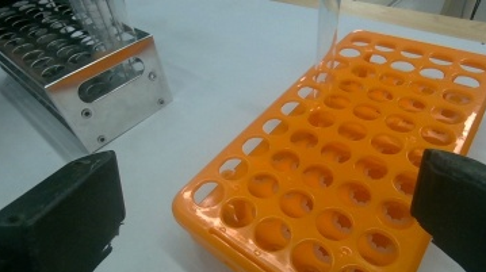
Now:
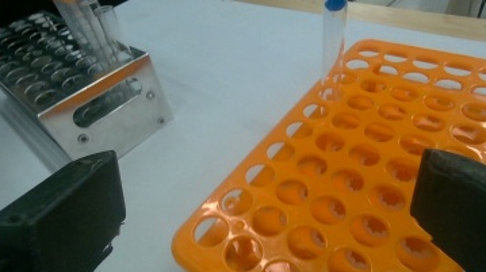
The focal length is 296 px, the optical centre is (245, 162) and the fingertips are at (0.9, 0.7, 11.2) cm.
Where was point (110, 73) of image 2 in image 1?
[114, 52]
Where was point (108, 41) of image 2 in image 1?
[113, 22]
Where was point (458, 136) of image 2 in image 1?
[438, 117]
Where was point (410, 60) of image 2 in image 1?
[399, 50]
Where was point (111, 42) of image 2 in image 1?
[116, 23]
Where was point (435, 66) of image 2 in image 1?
[420, 56]
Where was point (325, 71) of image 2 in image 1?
[319, 56]
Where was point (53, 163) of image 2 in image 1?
[54, 138]
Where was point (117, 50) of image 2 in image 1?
[121, 31]
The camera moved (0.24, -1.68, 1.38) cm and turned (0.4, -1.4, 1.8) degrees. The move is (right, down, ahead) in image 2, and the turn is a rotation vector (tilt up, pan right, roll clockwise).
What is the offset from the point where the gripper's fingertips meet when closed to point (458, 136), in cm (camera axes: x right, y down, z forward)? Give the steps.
Same point in image 1: (438, 117)
Lens distortion: small
With the camera's turn undone = (438, 117) rotated by (-0.4, 1.4, -1.8) degrees = (447, 112)
Parallax in y = 112 - 136 = -24 px
Pixels from centre = 112 - 162 = -50 px
Depth = (focal length × move down - pixels from centre × move ahead) / parallax = (296 × (-1.68) - (-50) × 1.38) / (-24) = (-497.28 - (-69)) / (-24) = -428.28 / (-24) = 17.8 cm
Right of the camera = (x - centre x) × depth / focal length = (458 - 245) × 17.8 / 296 = 12.8 cm
Down from the camera = (y - centre y) × depth / focal length = (136 - 162) × 17.8 / 296 = -1.6 cm
Offset = (right, down, depth) - fingertips = (12.8, -1.6, 17.8) - (0.9, 0.7, 11.2) = (11.9, -2.3, 6.6) cm
If I closed now, would that point be between the fingertips? no
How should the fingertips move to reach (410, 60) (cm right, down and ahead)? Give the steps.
Same point in image 1: (399, 50)
Lens distortion: small
With the camera's turn undone = (399, 50) rotated by (-0.4, 1.4, -1.8) degrees = (404, 46)
Parallax in y = 46 - 60 = -14 px
Pixels from centre = 46 - 162 = -116 px
Depth = (focal length × move down - pixels from centre × move ahead) / parallax = (296 × (-1.68) - (-116) × 1.38) / (-14) = (-497.28 - (-160.08)) / (-14) = -337.2 / (-14) = 24.1 cm
Right of the camera ≈ 13.6 cm
Down from the camera ≈ -8.4 cm
Offset = (right, down, depth) - fingertips = (13.6, -8.4, 24.1) - (0.9, 0.7, 11.2) = (12.7, -9.1, 12.9) cm
If I closed now, would that point be between the fingertips? no
